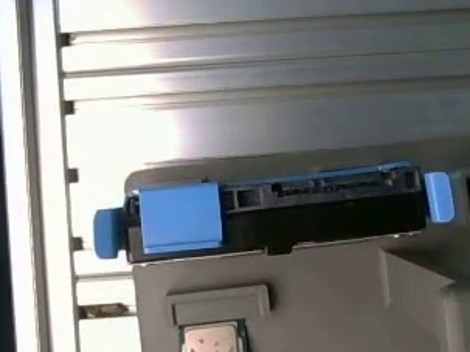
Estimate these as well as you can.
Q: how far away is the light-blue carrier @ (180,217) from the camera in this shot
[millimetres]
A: 198 mm
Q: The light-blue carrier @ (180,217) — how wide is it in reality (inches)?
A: 0.9 in
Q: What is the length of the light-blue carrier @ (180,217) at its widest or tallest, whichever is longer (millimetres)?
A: 113 mm
